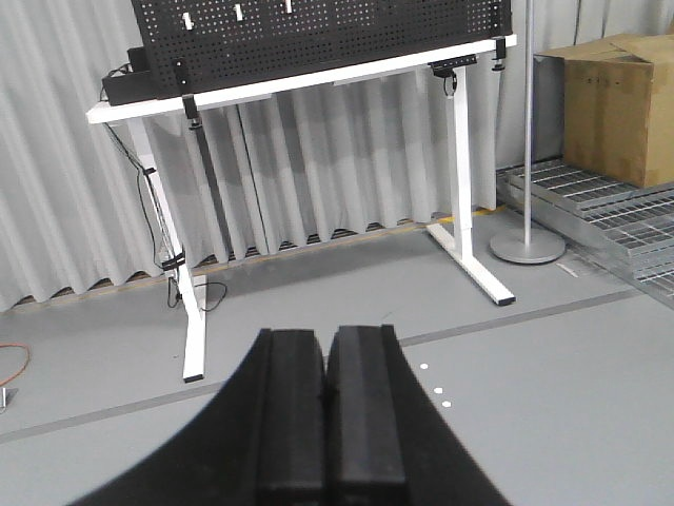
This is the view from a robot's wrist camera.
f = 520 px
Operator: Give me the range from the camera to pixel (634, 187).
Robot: Around 76.2 in
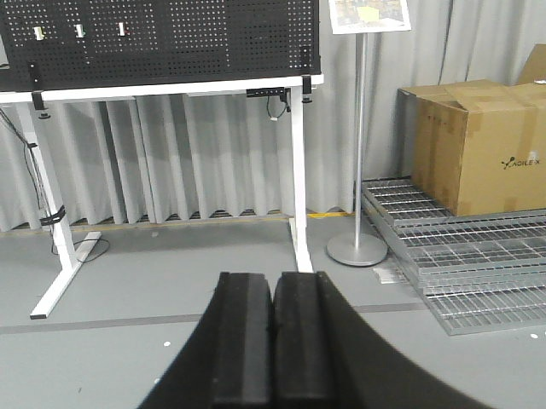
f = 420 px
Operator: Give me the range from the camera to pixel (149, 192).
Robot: Around 86.7 in
